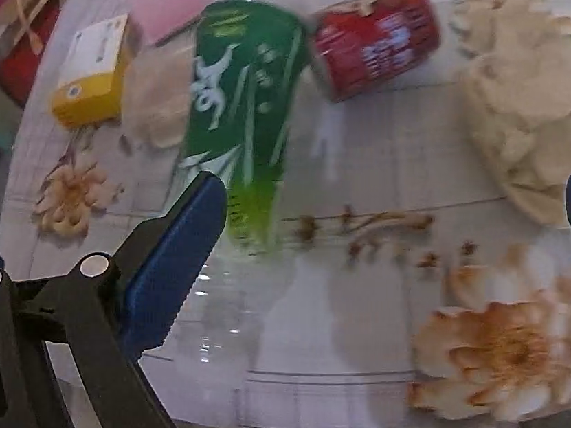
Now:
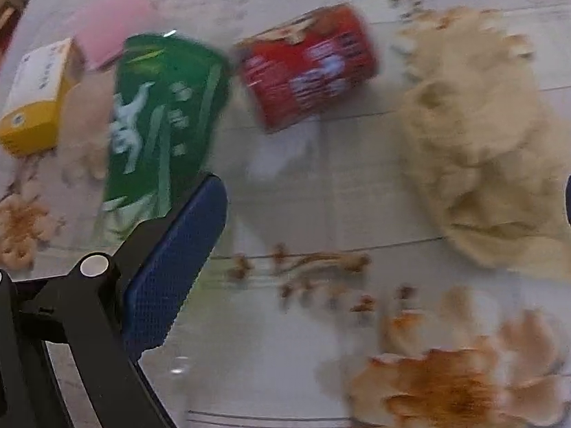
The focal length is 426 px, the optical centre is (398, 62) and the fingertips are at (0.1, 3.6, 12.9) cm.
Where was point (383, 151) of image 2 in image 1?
[446, 118]
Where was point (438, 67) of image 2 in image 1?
[493, 43]
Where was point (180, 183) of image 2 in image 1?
[262, 141]
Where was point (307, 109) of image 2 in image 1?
[375, 77]
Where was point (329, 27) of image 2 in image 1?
[396, 1]
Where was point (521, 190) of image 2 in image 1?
out of view
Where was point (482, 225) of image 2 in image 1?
[538, 186]
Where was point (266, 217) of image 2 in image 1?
[335, 179]
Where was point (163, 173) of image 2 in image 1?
[248, 129]
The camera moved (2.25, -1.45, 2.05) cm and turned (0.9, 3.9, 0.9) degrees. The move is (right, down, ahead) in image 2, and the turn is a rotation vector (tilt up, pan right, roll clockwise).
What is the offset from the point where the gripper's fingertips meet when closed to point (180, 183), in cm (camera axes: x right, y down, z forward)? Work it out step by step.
Match in image 1: (262, 141)
Lens distortion: too large to triangulate
Depth ≈ 17.8 cm
Right of the camera ≈ -10.4 cm
Down from the camera ≈ 5.8 cm
From the fingertips = (right, down, depth) - fingertips = (-10.4, 5.8, 17.8) - (0.1, 3.6, 12.9) = (-10.5, 2.2, 4.9) cm
Between the fingers? no
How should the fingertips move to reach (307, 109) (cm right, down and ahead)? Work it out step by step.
Match in image 1: (375, 77)
Lens distortion: small
Corrected for the turn = (375, 77) rotated by (-0.9, -3.9, -0.9) degrees = (346, 84)
Disparity in x = 346 - 307 = 39 px
Pixels from centre = 346 - 398 = -52 px
Depth = (focal length · move right - pixels from centre · move ahead) / disparity = (426 · 2.25 - (-52) · 2.05) / 39 = (958.5 - (-106.6)) / 39 = 1065.1 / 39 = 27.3 cm
Right of the camera = (x - centre x) · depth / focal length = (307 - 398) · 27.3 / 426 = -5.8 cm
Down from the camera = (y - centre y) · depth / focal length = (109 - 62) · 27.3 / 426 = 3.0 cm
From the fingertips = (right, down, depth) - fingertips = (-5.8, 3.0, 27.3) - (0.1, 3.6, 12.9) = (-5.9, -0.6, 14.4) cm
Between the fingers? no
